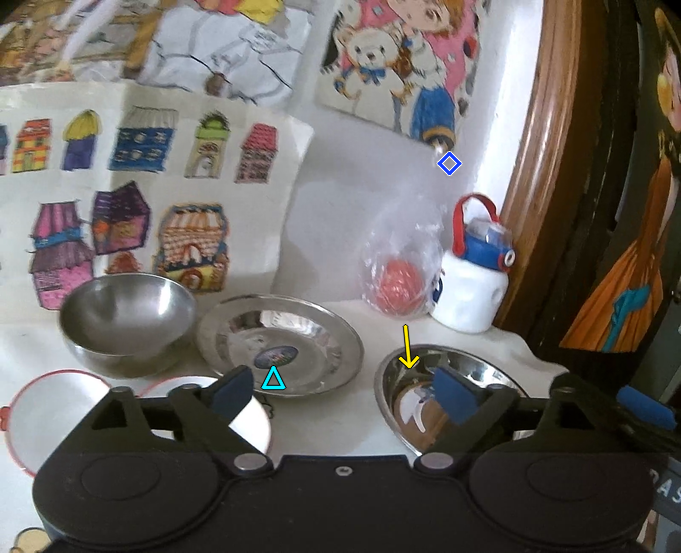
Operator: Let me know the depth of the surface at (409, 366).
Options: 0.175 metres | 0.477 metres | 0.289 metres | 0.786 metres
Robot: 0.289 metres
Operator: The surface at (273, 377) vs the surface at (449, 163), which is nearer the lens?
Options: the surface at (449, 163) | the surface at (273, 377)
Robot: the surface at (273, 377)
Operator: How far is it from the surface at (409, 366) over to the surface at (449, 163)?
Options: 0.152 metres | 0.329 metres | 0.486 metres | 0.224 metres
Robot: 0.329 metres
